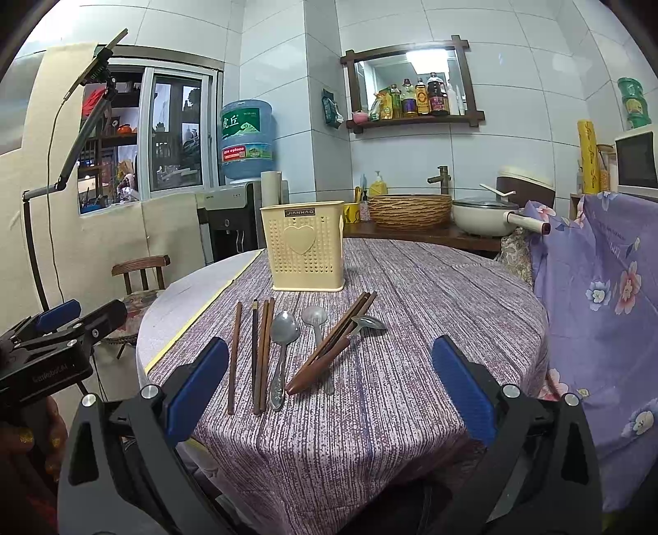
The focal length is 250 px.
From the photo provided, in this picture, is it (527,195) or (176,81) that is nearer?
(527,195)

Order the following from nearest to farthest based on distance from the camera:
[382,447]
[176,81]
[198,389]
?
[198,389] < [382,447] < [176,81]

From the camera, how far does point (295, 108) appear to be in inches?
41.36

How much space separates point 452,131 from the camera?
1.08 metres

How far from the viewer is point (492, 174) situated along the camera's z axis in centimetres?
104.2

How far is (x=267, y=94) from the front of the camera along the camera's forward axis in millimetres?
1098

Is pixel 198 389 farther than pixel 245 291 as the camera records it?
No

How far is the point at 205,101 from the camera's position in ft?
3.39

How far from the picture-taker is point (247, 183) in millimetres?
967

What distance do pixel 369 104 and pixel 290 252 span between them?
4.125ft

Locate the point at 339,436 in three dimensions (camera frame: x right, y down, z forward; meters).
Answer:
(0.008, 0.131, 0.163)

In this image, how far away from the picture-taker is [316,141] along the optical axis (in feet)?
3.60

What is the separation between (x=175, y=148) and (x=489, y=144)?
1.61m

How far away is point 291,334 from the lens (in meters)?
0.30

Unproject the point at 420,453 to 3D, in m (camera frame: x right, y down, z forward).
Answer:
(0.070, 0.146, 0.147)

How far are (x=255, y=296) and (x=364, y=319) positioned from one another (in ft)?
0.74

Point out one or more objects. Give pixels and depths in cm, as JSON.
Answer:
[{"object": "heart emblem", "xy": [300, 236], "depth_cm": 42.6}, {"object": "purple striped cloth", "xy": [432, 296], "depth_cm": 39.5}, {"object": "wooden-handled metal spoon", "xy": [329, 354], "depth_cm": 25.1}]

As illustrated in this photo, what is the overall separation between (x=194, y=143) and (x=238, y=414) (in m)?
1.37
